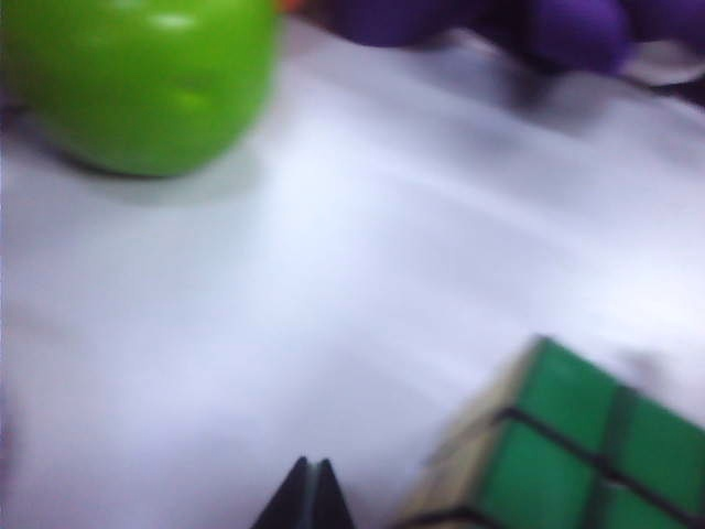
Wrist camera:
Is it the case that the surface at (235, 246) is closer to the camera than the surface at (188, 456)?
No
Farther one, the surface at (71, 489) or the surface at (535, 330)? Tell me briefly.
I'd go with the surface at (535, 330).
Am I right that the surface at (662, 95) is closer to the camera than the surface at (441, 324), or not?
No
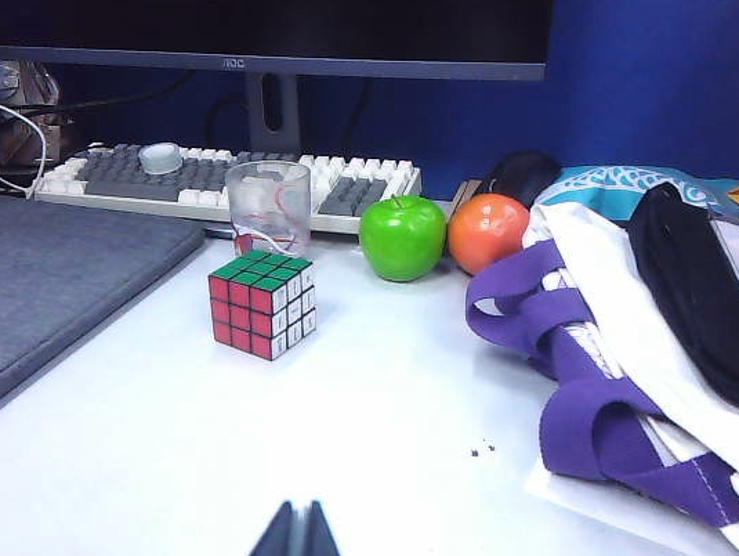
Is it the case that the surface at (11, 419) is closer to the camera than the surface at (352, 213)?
Yes
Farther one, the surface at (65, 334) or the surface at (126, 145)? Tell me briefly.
I'd go with the surface at (126, 145).
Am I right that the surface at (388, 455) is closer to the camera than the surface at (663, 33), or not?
Yes
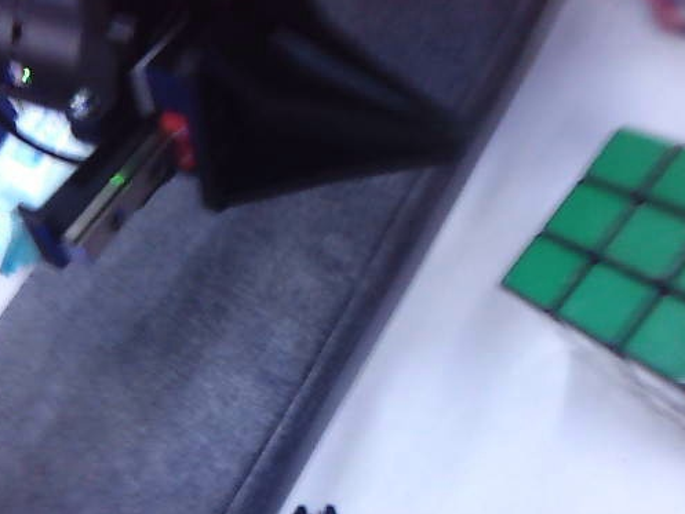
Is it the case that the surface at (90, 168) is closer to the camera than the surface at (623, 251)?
No
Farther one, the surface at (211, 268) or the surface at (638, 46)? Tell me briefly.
I'd go with the surface at (211, 268).
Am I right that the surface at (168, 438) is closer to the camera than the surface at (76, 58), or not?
No
